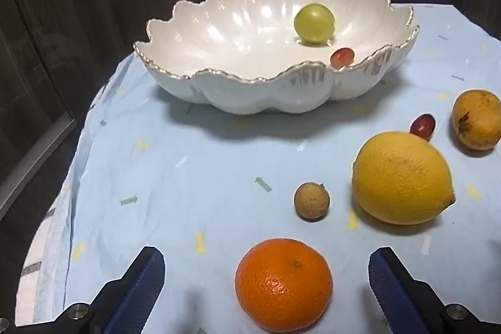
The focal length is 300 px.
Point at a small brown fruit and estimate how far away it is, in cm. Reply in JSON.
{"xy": [311, 198], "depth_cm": 17.8}
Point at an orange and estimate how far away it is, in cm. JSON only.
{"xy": [284, 280], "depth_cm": 12.3}
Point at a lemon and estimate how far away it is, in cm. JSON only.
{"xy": [401, 180], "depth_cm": 14.5}
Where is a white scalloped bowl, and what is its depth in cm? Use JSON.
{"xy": [232, 51], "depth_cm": 34.6}
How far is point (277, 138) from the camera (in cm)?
24.1
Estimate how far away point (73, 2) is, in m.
0.38
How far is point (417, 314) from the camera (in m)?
0.07
